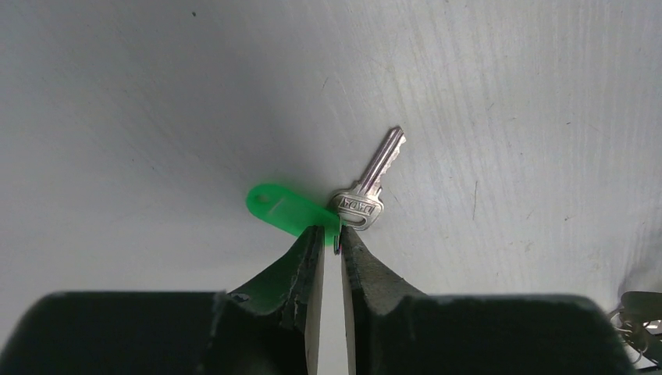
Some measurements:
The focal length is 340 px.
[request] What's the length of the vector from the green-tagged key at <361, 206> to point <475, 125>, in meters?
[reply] 0.056 meters
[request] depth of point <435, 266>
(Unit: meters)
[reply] 0.181 meters
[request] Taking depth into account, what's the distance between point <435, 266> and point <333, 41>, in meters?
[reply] 0.128 meters
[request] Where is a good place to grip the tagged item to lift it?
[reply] By the flat sides of the tag
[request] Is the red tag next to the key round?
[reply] The tag is green and elongated, not red and round.
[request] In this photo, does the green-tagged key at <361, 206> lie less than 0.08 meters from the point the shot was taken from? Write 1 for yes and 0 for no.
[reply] 0
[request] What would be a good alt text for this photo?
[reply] A robot gripper hovers over a silver key with a green tag on a pale surface.
